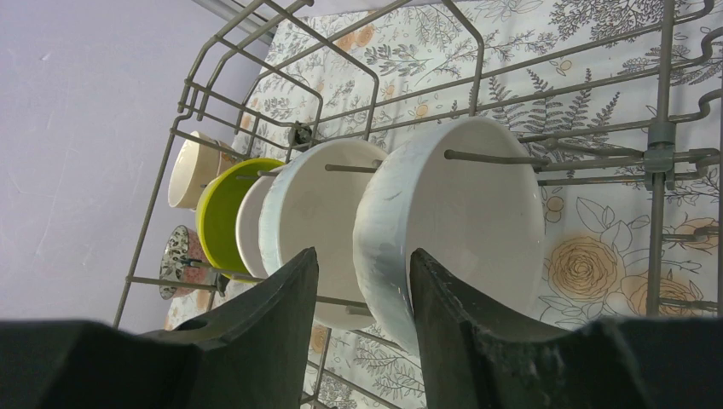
### Tell which is farther away: pixel (598, 53) or pixel (486, 192). Tell me briefly.
Pixel (598, 53), by depth.

### Can you tell how far pixel (426, 282) is from the camera? Round it. Tell me briefly.
Estimated at 4 inches.

### Taking depth into account, what's the distance between pixel (457, 31) and pixel (426, 282)? Round it. Tell me briefly.
Looks like 12 inches.

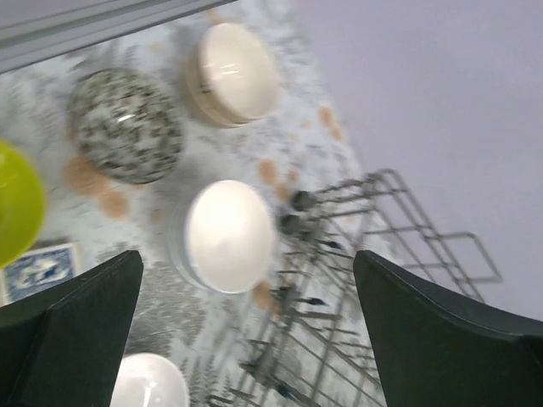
### Tell which is farther away: pixel (467, 102) or pixel (262, 62). Tell me briefly.
Pixel (467, 102), by depth.

### Can you tell how far pixel (87, 319) is from the camera? Round it. Tell me briefly.
Estimated at 4 inches.

### Taking depth into account, what's the distance between pixel (87, 319) and pixel (36, 286)? Round it. Tell me briefly.
Looks like 11 inches.

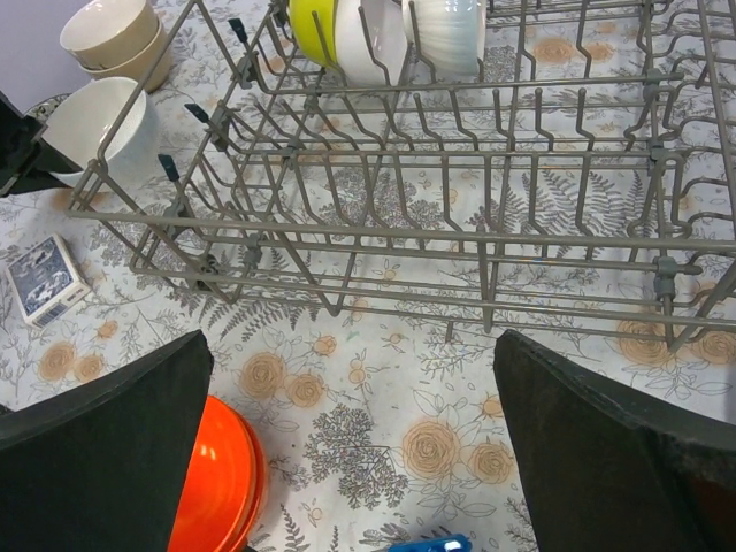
### Tell which is farther away: pixel (522, 112) or pixel (506, 156). Tell me briefly.
Pixel (522, 112), by depth.

### Can you tell how far pixel (230, 338) is from the camera? Round it. Tell me briefly.
Estimated at 17 inches.

### Taking depth into account, what's the distance between pixel (401, 413) and pixel (610, 110)? Round it. Tell me briefly.
Looks like 13 inches.

